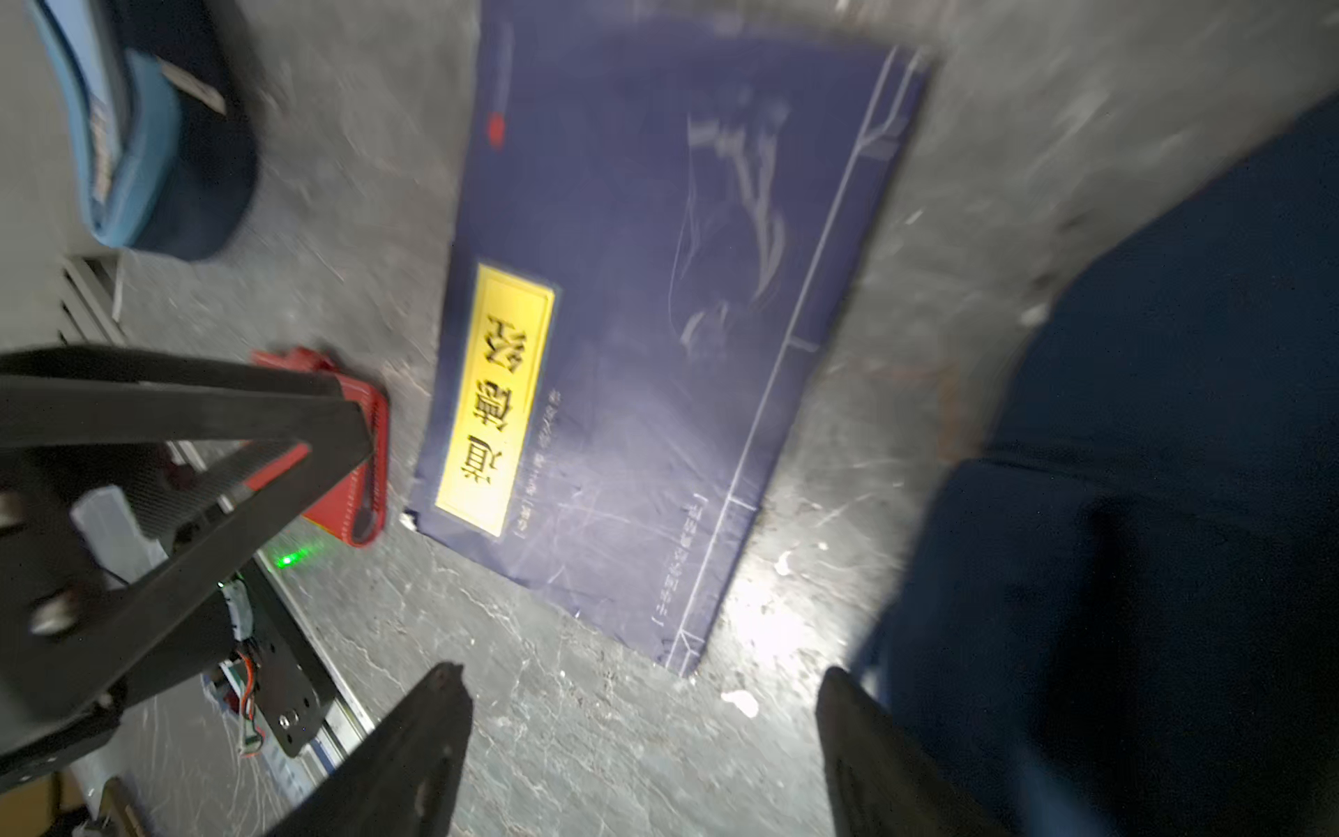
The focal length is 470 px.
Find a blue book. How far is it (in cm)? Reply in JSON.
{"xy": [685, 152], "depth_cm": 14.0}
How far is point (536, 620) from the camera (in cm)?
20.6
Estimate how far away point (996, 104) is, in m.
0.115
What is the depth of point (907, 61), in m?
0.121
